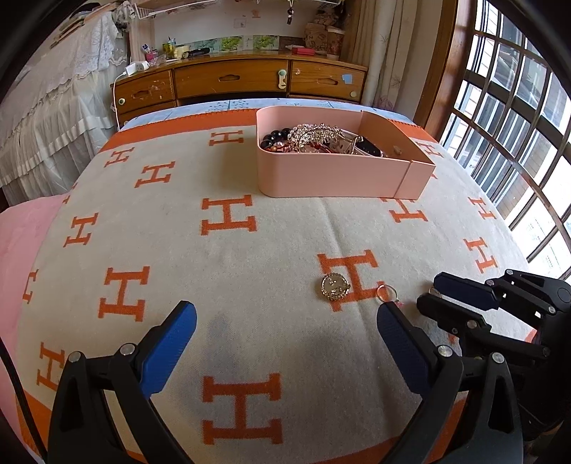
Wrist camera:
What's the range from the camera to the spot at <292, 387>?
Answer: Approximately 104 mm.
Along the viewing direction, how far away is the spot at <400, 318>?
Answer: Approximately 86 mm.
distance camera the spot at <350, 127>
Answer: Approximately 265 mm.
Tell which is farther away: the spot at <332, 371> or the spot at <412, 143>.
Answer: The spot at <412, 143>.
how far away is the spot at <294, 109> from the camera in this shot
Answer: Approximately 239 mm.
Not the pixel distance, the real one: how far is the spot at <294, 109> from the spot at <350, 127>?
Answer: Approximately 83 mm.
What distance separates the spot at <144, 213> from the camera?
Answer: Approximately 176 mm.
